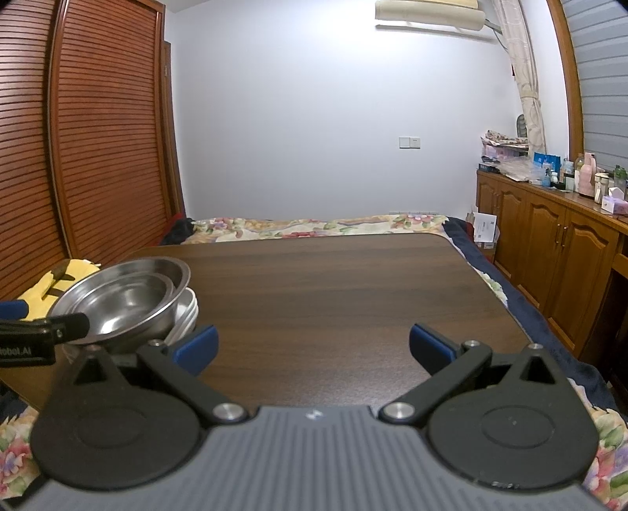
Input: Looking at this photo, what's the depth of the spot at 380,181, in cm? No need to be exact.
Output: 213 cm
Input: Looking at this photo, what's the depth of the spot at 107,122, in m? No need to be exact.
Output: 0.86 m
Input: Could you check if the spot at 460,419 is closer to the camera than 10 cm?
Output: Yes
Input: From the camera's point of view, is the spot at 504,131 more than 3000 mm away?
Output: No
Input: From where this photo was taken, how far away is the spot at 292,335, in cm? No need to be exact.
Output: 28 cm
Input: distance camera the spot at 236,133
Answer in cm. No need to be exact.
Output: 208 cm
